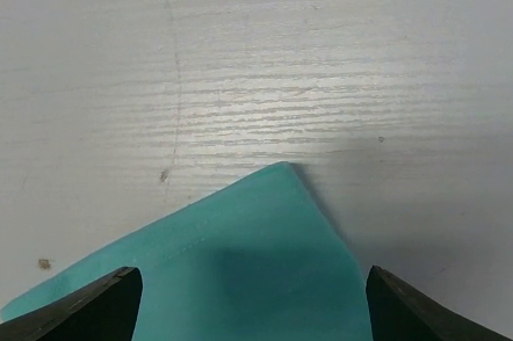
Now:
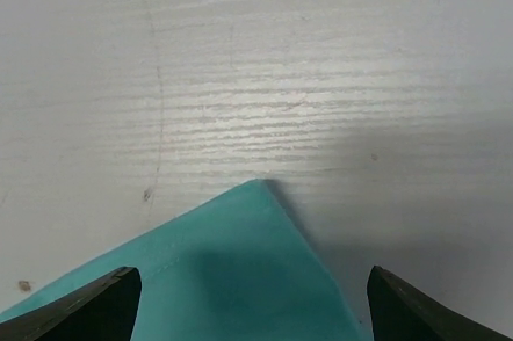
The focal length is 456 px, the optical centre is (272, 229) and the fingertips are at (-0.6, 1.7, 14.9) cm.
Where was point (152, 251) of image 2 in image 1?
[173, 232]
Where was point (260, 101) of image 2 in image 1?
[273, 86]
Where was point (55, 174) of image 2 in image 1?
[75, 156]
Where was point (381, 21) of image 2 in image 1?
[388, 11]
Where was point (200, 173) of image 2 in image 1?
[215, 154]
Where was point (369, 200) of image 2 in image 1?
[376, 180]
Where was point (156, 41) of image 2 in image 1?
[174, 28]
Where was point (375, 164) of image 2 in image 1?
[381, 145]
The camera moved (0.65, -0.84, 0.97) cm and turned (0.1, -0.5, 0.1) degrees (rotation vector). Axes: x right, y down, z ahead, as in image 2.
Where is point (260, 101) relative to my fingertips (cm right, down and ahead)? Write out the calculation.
Match in image 1: (273, 86)
Lens distortion: small
Corrected for the turn = (273, 86) rotated by (-0.1, 0.5, -0.1) degrees = (277, 87)
Disparity in x = 277 − 260 = 17 px
Pixels from centre = 277 − 272 = 5 px
Depth = (focal length × move right − pixels from centre × move ahead) ÷ disparity = (456 × 0.65 − 5 × 0.97) ÷ 17 = (296.4 − 4.85) ÷ 17 = 291.55 ÷ 17 = 17.2 cm
Right of the camera = (x − centre x) × depth ÷ focal length = (260 − 272) × 17.2 ÷ 456 = -0.5 cm
Down from the camera = (y − centre y) × depth ÷ focal length = (101 − 229) × 17.2 ÷ 456 = -4.8 cm
Offset = (right, down, depth) − fingertips = (-0.5, -4.8, 17.2) − (-0.6, 1.7, 14.9) = (0.1, -6.5, 2.3) cm
Would closing now pinch that exact spot? no
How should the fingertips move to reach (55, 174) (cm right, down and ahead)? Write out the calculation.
Match in image 1: (75, 156)
Lens distortion: small
Corrected for the turn = (75, 156) rotated by (-0.1, 0.5, -0.1) degrees = (80, 157)
Disparity in x = 80 − 55 = 25 px
Pixels from centre = 80 − 272 = -192 px
Depth = (focal length × move right − pixels from centre × move ahead) ÷ disparity = (456 × 0.65 − (-192) × 0.97) ÷ 25 = (296.4 − (-186.24)) ÷ 25 = 482.64 ÷ 25 = 19.3 cm
Right of the camera = (x − centre x) × depth ÷ focal length = (55 − 272) × 19.3 ÷ 456 = -9.2 cm
Down from the camera = (y − centre y) × depth ÷ focal length = (174 − 229) × 19.3 ÷ 456 = -2.3 cm
Offset = (right, down, depth) − fingertips = (-9.2, -2.3, 19.3) − (-0.6, 1.7, 14.9) = (-8.6, -4.0, 4.4) cm
Would closing now pinch that exact spot? no
